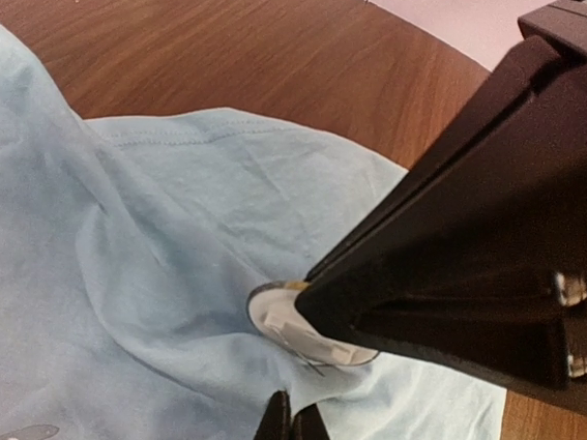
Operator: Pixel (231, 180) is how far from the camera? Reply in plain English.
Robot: Approximately 161 millimetres.
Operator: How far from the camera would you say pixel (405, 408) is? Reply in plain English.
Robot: 121 millimetres.
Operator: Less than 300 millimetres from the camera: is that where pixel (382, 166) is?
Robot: Yep.
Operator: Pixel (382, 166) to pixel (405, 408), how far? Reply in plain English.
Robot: Roughly 122 millimetres in a straight line.
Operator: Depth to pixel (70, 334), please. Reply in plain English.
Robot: It's about 107 millimetres away.
